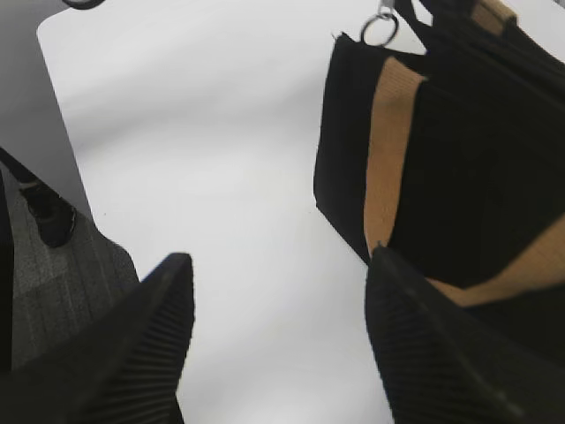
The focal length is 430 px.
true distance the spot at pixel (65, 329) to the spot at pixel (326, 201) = 1059 mm.
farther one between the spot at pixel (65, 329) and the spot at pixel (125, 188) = The spot at pixel (65, 329).
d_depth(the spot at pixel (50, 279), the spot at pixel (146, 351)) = 1190 mm.
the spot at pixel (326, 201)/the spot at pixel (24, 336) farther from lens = The spot at pixel (24, 336).
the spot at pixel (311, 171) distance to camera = 458 mm.
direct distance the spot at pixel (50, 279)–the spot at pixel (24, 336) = 163 mm.
